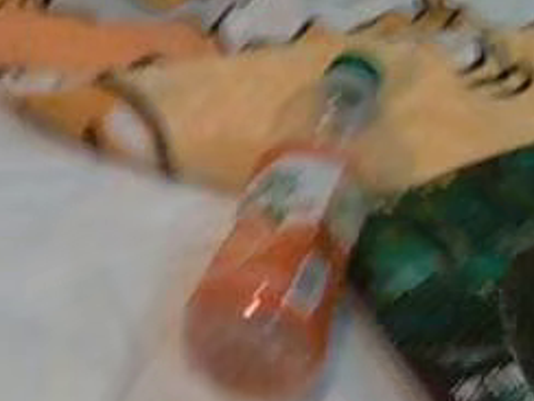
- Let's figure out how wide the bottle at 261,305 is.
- About 0.047 m.
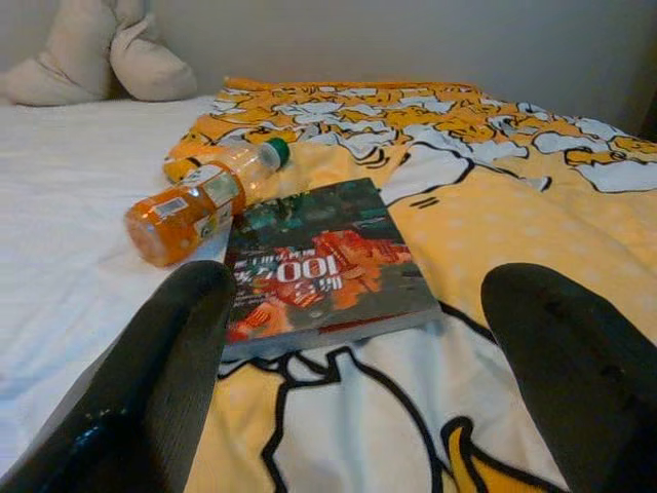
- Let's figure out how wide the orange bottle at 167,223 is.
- About 0.050 m.
